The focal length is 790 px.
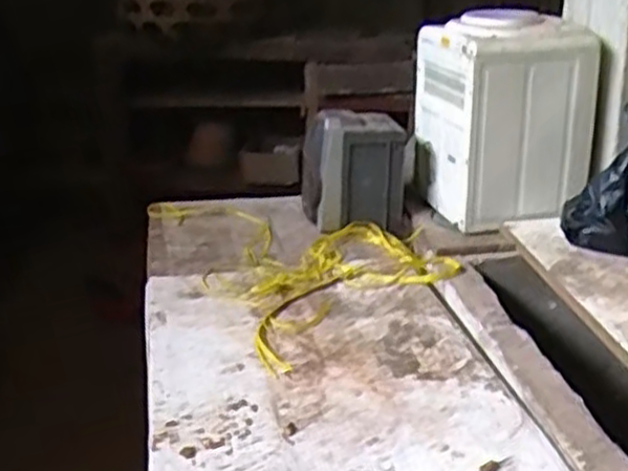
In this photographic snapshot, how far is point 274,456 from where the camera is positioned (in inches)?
42.07

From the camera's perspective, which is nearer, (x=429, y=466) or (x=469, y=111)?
(x=429, y=466)

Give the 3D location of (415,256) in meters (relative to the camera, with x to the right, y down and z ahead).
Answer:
(0.217, 0.044, 1.680)

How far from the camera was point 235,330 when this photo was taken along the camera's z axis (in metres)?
1.389

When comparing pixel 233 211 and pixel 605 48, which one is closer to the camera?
pixel 605 48

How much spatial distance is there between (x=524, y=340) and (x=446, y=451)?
1.062 feet

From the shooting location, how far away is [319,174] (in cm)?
177.2

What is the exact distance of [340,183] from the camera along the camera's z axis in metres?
1.774

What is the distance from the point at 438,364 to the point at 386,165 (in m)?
0.647

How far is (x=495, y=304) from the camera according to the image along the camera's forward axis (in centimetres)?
144.1

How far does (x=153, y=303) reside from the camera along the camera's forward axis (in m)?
1.472

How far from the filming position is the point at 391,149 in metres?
1.812

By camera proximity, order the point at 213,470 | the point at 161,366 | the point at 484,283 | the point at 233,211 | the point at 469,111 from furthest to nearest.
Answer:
the point at 233,211 → the point at 469,111 → the point at 484,283 → the point at 161,366 → the point at 213,470

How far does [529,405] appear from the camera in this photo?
3.849 ft

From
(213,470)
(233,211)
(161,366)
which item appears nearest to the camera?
(213,470)

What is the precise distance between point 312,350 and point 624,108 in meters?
0.869

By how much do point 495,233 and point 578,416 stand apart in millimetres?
624

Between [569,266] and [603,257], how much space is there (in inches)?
3.05

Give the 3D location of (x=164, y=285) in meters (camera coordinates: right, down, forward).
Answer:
(-0.295, 0.099, 1.550)

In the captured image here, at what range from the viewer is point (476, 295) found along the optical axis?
148.3 centimetres

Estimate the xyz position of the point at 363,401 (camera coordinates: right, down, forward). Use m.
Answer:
(0.074, 0.250, 1.197)

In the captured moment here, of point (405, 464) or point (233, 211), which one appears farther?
point (233, 211)

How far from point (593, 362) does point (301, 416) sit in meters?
0.865
